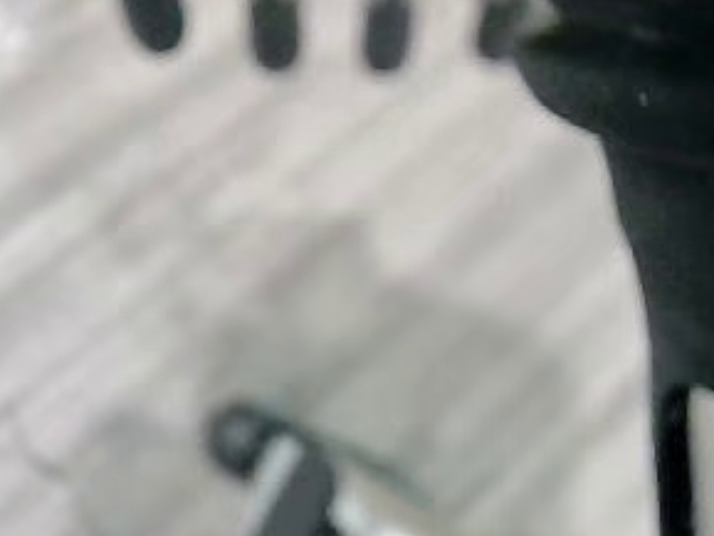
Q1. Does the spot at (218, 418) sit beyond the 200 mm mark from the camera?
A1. yes

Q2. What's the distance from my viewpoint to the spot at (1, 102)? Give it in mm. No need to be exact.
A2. approximately 585 mm

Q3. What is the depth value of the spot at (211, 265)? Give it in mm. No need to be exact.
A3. approximately 578 mm

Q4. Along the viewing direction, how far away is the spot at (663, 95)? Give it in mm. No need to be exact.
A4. approximately 65 mm

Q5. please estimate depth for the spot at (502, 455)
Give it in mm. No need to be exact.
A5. approximately 574 mm

